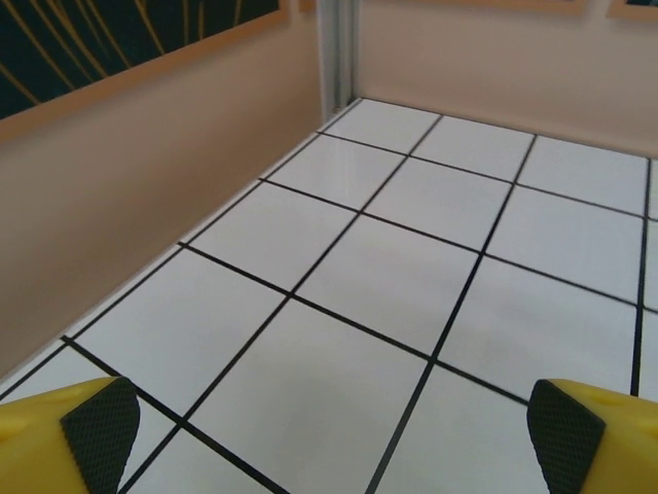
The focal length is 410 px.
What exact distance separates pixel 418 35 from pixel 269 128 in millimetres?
202

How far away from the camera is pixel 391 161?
0.392m

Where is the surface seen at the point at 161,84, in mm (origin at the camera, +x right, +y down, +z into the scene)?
(-128, -127, 313)

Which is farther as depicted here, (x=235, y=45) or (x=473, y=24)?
(x=473, y=24)

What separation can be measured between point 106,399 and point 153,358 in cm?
17.2

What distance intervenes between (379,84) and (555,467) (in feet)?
1.646

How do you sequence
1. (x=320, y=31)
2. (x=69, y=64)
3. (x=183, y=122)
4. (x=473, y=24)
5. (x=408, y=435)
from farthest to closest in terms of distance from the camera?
(x=320, y=31) → (x=473, y=24) → (x=183, y=122) → (x=69, y=64) → (x=408, y=435)

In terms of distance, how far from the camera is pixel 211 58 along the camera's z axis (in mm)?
347

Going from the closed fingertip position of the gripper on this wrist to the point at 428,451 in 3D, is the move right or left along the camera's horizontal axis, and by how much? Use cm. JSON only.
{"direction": "right", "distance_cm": 4.8}

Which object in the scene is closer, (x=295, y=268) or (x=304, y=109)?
(x=295, y=268)

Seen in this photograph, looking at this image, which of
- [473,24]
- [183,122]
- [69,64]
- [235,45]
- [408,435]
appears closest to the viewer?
[408,435]

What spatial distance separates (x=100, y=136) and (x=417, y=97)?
36.3 centimetres

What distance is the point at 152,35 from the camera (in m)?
0.299

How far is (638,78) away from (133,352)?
48.4 centimetres

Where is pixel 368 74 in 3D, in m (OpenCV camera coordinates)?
(0.053, -0.223, 0.517)

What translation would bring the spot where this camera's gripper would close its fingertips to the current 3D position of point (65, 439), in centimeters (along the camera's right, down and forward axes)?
(-4.8, 0.0, -2.2)

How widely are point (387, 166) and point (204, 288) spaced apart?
0.206 meters

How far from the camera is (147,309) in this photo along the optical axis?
270 millimetres

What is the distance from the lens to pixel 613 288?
0.266 metres

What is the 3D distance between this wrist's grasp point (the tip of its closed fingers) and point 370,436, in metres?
0.127

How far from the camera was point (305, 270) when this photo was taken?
291 mm

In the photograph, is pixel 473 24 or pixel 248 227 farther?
pixel 473 24

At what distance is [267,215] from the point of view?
339 mm

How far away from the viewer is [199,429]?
0.689ft

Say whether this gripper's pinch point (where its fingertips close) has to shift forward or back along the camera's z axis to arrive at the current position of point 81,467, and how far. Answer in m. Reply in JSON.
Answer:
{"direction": "back", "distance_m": 0.018}

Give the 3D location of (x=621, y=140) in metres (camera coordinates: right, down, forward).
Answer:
(0.299, -0.110, 0.409)

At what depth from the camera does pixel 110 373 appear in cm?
23.6
